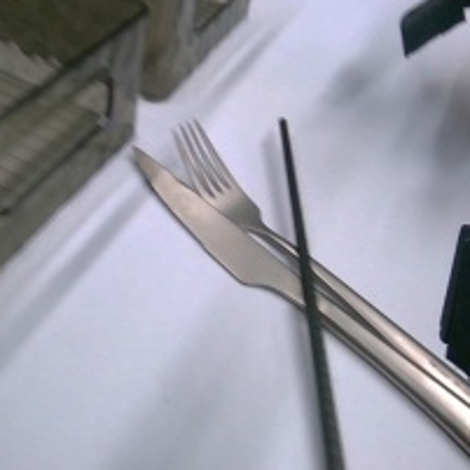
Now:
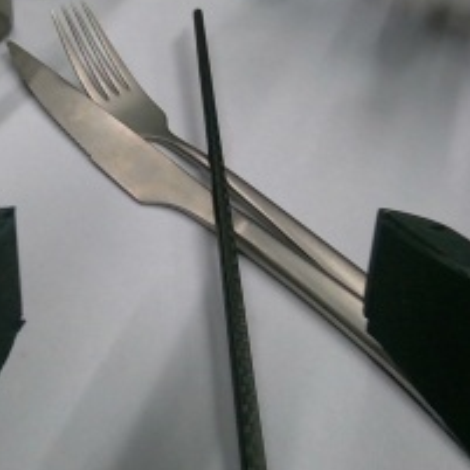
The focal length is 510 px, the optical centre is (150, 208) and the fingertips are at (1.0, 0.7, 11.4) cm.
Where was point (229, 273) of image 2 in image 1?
[316, 344]
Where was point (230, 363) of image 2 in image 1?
[319, 419]
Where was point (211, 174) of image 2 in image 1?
[299, 262]
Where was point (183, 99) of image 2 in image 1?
[272, 195]
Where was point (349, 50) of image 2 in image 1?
[411, 147]
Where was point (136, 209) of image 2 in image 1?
[241, 289]
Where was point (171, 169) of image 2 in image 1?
[267, 257]
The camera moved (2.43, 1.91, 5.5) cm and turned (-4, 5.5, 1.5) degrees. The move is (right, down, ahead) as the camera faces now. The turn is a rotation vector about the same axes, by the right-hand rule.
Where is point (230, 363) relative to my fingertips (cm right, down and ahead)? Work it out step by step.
Match in image 1: (319, 419)
Lens distortion: small, but there's too little parallax to triangulate reliably
Depth by eye ≈ 14.6 cm
Right of the camera = (x - centre x) * depth / focal length = (230 - 150) * 14.6 / 510 = 2.3 cm
Down from the camera = (y - centre y) * depth / focal length = (363 - 208) * 14.6 / 510 = 4.4 cm
From the fingertips = (right, down, depth) - fingertips = (2.3, 4.4, 14.6) - (1.0, 0.7, 11.4) = (1.3, 3.7, 3.2) cm
Would closing now pinch that exact spot? no
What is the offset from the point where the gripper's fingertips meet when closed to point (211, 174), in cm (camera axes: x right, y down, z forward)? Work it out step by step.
Match in image 1: (299, 262)
Lens distortion: small
Corrected for the turn = (299, 262) rotated by (4, -5.5, -1.5) degrees = (247, 222)
Shift in y = 222 - 174 = 48 px
Pixels from centre = 222 - 208 = 14 px
Depth = (focal length * move down - pixels from centre * move ahead) / shift = (510 * 1.91 - 14 * 5.5) / 48 = (974.1 - 77) / 48 = 897.1 / 48 = 18.7 cm
Right of the camera = (x - centre x) * depth / focal length = (211 - 150) * 18.7 / 510 = 2.2 cm
Down from the camera = (y - centre y) * depth / focal length = (174 - 208) * 18.7 / 510 = -1.2 cm
From the fingertips = (right, down, depth) - fingertips = (2.2, -1.2, 18.7) - (1.0, 0.7, 11.4) = (1.2, -1.9, 7.3) cm
Would closing now pinch that exact spot? no
